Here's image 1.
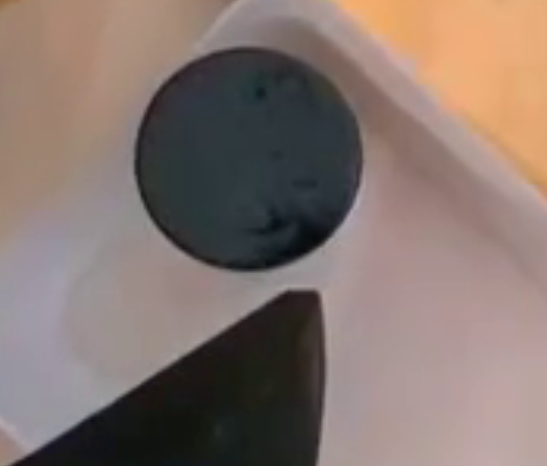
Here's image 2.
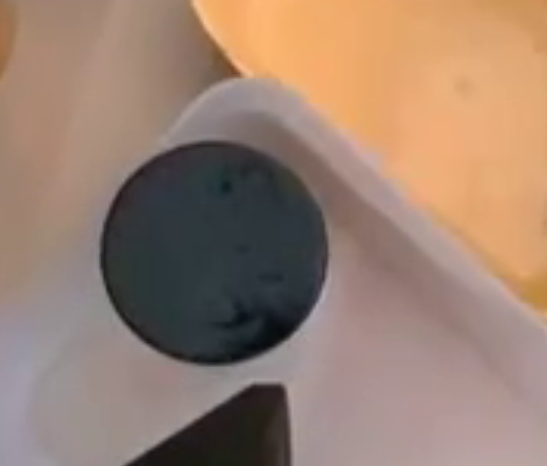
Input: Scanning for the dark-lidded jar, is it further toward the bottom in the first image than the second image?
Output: no
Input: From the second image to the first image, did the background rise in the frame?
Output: yes
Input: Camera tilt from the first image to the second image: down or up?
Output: up
